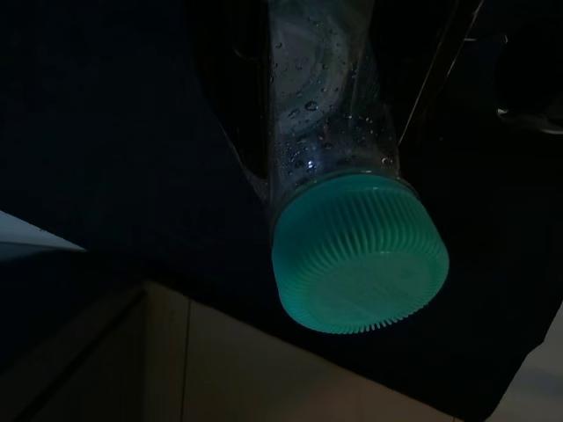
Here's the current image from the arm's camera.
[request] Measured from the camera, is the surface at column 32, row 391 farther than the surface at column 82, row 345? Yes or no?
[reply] no
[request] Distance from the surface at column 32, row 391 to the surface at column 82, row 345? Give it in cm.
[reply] 11.0 centimeters
